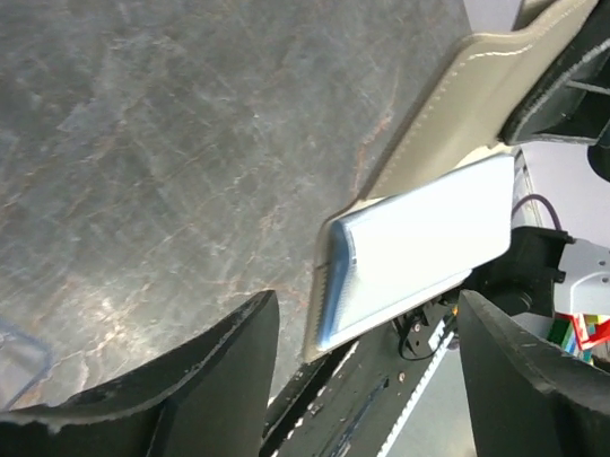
As far as I can tell, the spot at (62, 164) is 298 mm from the camera.
As far as I can tell, the spot at (442, 141) is 142 mm from the camera.
The distance from the camera to the spot at (277, 41) is 405 mm.
The spot at (320, 393) is farther from the camera than the spot at (105, 324) by 122 mm.
The spot at (525, 87) sits 155 mm from the camera.
The distance between the lens and the spot at (238, 354) is 100 mm.
Straight-line distance, the spot at (442, 141) to the spot at (525, 87): 41 mm.
The distance from the spot at (320, 393) to the spot at (62, 164) is 272 mm.
